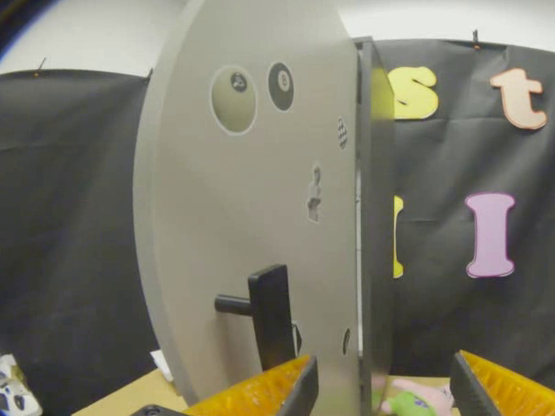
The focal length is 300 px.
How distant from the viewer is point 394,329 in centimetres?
87.4

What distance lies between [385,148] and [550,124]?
69.9 cm

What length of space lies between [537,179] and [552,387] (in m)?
0.923

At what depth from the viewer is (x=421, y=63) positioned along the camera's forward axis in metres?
0.878

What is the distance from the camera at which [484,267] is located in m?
0.749

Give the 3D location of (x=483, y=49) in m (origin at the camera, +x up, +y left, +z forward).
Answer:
(0.726, -0.662, 0.777)

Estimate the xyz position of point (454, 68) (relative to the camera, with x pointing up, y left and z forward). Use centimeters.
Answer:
(59.7, -55.1, 82.5)

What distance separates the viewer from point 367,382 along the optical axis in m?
0.425

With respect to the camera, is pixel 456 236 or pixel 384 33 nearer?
pixel 456 236

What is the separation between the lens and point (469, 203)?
0.784 m

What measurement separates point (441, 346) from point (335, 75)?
3.216 ft

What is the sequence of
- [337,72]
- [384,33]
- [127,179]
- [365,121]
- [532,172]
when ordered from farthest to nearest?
[127,179] > [384,33] > [532,172] > [365,121] > [337,72]

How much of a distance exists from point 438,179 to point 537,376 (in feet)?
3.065

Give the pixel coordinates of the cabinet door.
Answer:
[257, 211]

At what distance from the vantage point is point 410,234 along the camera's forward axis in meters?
0.867

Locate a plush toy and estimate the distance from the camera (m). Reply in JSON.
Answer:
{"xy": [418, 409], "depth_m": 0.481}

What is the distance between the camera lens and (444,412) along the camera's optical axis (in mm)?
456

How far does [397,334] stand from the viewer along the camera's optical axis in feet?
2.859

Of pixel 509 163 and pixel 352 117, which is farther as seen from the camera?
pixel 509 163
